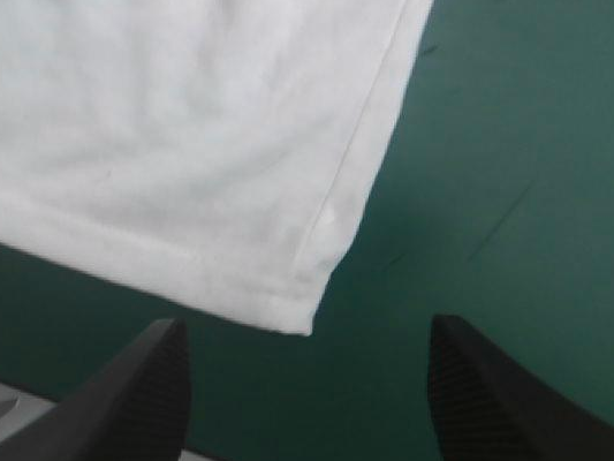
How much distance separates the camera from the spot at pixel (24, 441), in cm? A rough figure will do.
Roughly 8 cm

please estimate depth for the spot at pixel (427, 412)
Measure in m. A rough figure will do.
Roughly 0.22 m

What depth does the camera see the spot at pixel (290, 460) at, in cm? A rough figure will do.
Roughly 23 cm

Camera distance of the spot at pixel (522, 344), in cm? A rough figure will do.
Roughly 21 cm

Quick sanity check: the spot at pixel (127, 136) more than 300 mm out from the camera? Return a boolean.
False

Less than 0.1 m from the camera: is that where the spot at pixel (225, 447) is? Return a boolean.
False

